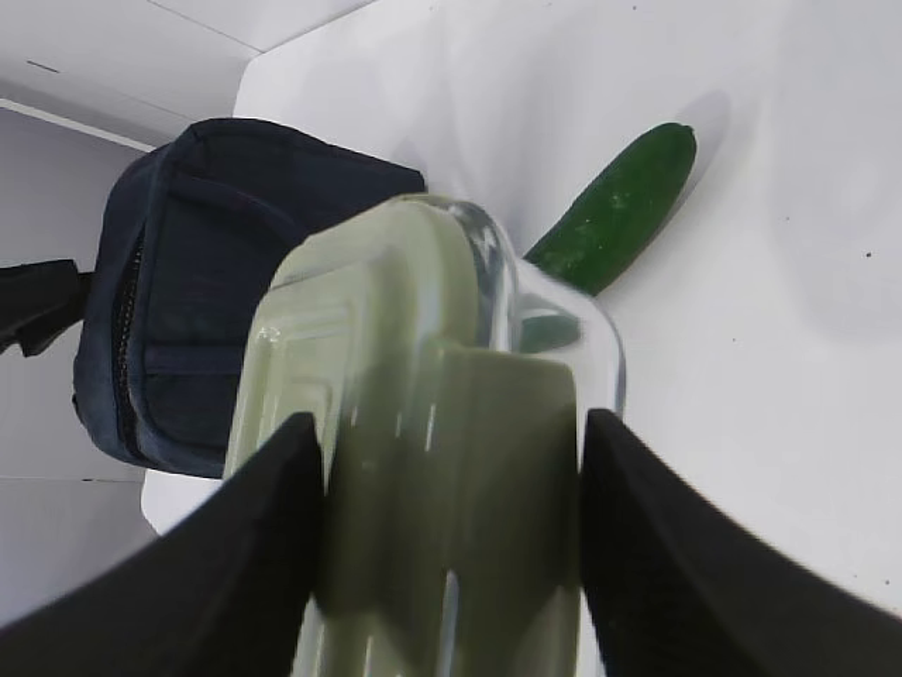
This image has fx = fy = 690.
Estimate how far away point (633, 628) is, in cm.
8.8
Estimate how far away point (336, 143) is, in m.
0.689
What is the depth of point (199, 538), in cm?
7.9
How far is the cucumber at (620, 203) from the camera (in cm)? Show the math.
Real size: about 4.2 cm
Edge pixels: (593, 179), (655, 235)
Apparent size = sqrt((655 - 593)^2 + (235 - 179)^2) = 84 px
Distance from the camera = focal length * real size / apparent size = 690 * 4.2 / 84 = 34.5 cm
